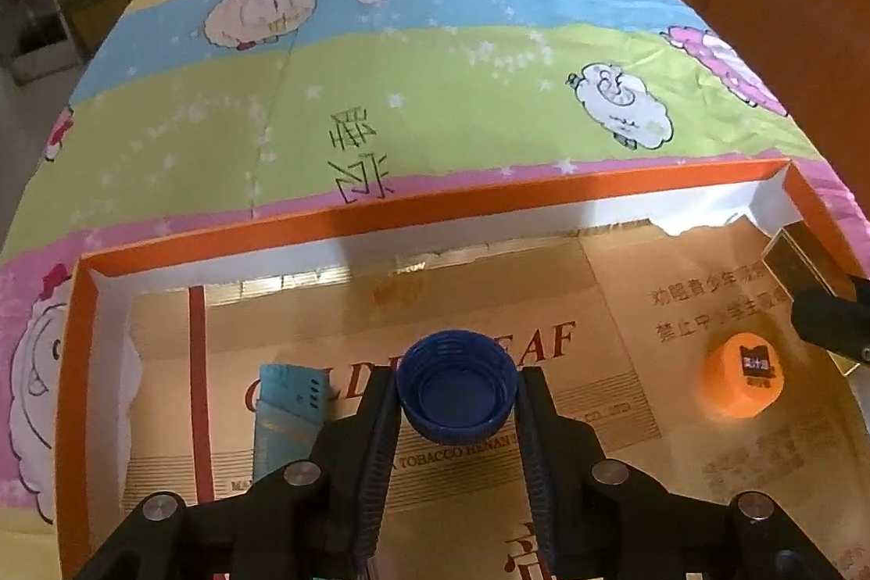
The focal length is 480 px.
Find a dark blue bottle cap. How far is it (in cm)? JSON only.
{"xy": [458, 378], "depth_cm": 12.0}
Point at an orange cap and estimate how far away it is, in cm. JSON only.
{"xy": [744, 378], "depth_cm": 14.3}
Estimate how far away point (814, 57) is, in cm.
37.1
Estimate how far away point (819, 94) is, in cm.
38.3
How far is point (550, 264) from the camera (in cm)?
18.0
